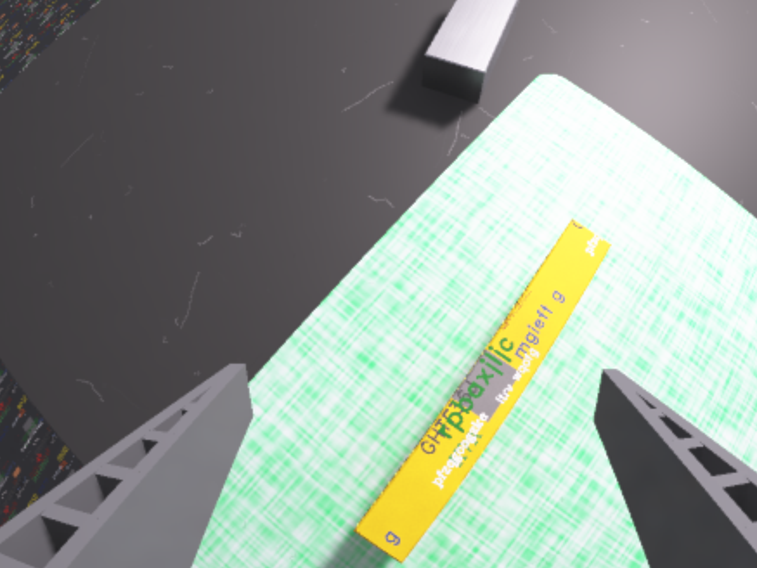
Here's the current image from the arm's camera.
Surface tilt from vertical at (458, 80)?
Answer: 0°.
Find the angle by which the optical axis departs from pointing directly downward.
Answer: 20°.
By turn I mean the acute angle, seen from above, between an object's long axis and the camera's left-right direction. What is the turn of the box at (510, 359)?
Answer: 53°.
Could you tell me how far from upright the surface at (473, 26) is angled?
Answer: 90°.
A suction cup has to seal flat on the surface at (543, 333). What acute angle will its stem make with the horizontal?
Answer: 90°.
